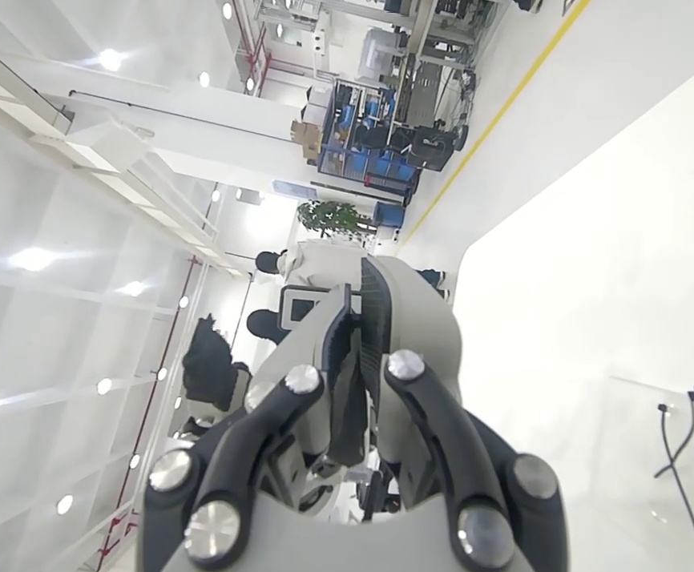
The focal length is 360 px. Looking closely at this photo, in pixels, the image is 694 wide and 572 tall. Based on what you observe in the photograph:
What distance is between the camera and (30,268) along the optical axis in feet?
20.35

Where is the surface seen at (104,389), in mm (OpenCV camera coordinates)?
(-5030, 2149, 7533)

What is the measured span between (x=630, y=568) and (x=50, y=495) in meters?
9.53

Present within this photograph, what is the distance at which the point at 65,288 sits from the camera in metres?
6.69

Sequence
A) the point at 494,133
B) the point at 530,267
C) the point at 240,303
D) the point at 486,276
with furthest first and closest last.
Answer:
the point at 240,303 → the point at 494,133 → the point at 486,276 → the point at 530,267

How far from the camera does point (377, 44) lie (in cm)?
409.2

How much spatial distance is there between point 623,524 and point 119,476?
33.809ft

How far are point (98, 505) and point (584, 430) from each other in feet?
34.07

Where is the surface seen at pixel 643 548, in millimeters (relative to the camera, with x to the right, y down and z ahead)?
(203, 179, 243)

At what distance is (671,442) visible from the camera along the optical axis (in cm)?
24.0

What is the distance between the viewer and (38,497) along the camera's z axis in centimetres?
665.4

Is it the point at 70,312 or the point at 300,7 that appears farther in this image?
the point at 70,312

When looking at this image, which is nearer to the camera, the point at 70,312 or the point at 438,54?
the point at 438,54

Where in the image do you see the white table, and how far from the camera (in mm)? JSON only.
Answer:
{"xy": [612, 283], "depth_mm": 325}

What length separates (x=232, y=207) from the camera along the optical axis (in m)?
8.58

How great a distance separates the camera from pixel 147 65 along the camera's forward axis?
6.94 meters

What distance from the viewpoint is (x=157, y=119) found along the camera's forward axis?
5.93 m

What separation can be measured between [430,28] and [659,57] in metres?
3.44
